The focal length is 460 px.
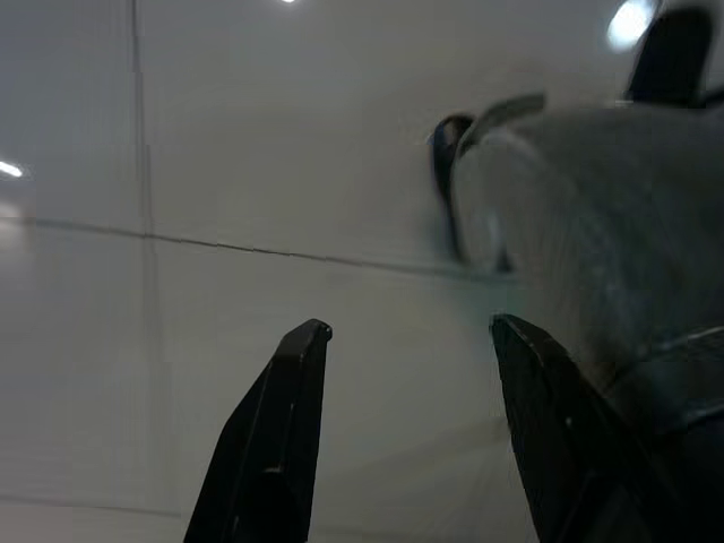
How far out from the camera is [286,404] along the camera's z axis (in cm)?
7.7

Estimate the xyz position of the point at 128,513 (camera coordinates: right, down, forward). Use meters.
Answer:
(-0.424, 0.433, 0.817)

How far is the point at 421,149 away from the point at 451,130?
6.6cm

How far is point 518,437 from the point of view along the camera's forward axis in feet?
0.31

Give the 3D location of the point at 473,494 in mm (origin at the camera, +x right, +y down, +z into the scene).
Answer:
(192, 402, 822)

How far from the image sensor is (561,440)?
0.07 meters

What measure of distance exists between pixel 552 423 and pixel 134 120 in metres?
0.66

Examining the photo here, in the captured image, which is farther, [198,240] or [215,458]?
[198,240]

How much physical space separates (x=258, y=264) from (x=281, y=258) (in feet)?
0.11

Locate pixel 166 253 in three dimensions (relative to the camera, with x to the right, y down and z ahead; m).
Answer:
(-0.281, -0.023, 0.649)

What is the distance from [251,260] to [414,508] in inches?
20.92

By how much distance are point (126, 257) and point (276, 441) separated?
665mm

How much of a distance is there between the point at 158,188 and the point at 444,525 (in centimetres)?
74.4

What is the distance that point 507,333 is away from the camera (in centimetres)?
10.1

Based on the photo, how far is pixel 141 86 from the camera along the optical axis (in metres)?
0.59

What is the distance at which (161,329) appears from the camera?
0.68 meters

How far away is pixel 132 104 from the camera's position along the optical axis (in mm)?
595

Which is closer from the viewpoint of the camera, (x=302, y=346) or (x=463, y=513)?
(x=302, y=346)

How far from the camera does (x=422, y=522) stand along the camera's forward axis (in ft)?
2.72

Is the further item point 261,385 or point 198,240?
point 198,240

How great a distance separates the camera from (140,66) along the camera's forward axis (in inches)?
22.89
